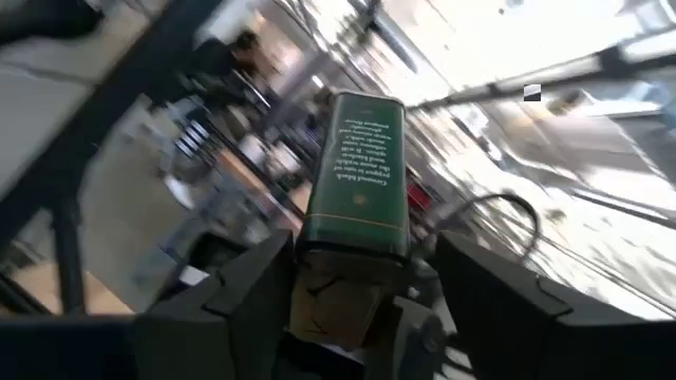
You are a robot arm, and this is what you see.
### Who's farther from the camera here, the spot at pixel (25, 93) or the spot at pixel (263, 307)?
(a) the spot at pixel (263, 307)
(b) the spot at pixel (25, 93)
(b)

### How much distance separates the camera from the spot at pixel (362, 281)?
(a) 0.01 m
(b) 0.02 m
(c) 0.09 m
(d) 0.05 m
(c)

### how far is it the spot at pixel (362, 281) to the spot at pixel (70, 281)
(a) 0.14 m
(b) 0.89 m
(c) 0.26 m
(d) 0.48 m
(d)

